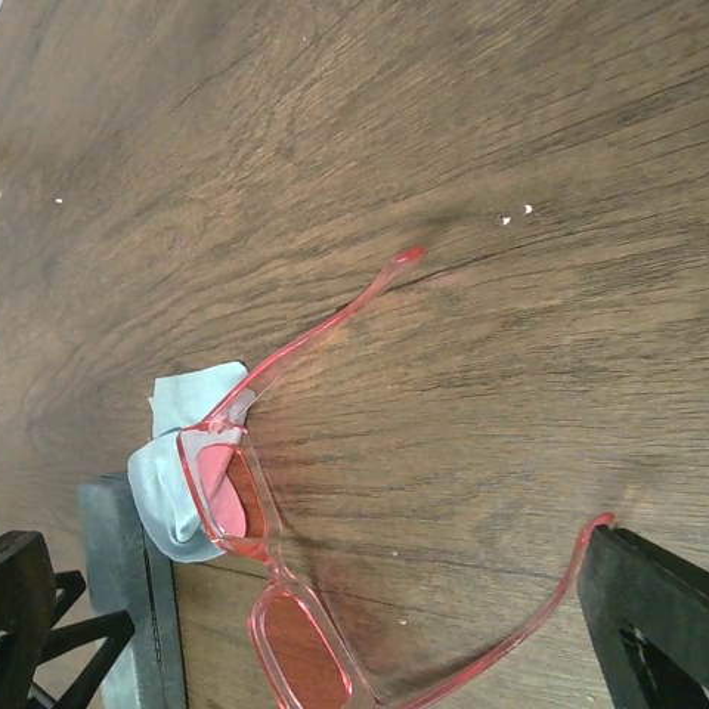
* **the light blue cloth at pixel (183, 399) distance (gripper tips):** 24.9 centimeters
